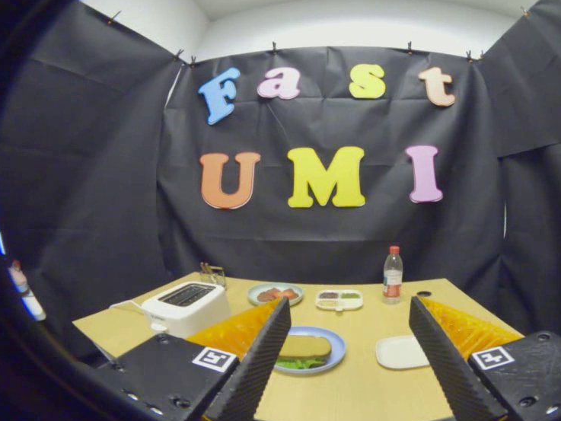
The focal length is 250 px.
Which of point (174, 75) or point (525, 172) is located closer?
point (525, 172)

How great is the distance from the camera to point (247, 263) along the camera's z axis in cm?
116.8

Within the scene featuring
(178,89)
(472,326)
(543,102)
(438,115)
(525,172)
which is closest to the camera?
(472,326)

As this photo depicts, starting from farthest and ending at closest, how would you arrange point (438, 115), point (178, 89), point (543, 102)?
point (178, 89) > point (438, 115) > point (543, 102)

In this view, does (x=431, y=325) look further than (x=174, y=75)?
No

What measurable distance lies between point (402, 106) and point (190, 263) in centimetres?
141.7

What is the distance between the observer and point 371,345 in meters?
0.48

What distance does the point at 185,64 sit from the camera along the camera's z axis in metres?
1.26

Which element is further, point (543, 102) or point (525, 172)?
point (525, 172)

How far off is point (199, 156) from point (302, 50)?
87.6 centimetres

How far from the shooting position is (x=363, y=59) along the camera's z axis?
102.4 cm

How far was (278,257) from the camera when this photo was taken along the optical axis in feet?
3.75

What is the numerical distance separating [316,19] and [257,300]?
1.80m

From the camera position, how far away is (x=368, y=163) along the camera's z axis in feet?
3.47

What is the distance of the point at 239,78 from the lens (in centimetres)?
120.3

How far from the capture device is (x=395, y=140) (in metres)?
1.01

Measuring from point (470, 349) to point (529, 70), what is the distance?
122.1cm

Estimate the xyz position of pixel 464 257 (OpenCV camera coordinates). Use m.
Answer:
(0.858, 0.290, 0.917)

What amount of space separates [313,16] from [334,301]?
6.075 ft

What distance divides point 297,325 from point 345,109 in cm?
107.3

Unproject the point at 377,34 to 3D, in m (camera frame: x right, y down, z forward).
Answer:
(0.464, -1.195, 0.998)

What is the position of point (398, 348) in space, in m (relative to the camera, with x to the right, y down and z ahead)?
(0.235, 0.378, 0.433)

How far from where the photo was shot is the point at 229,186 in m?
1.20
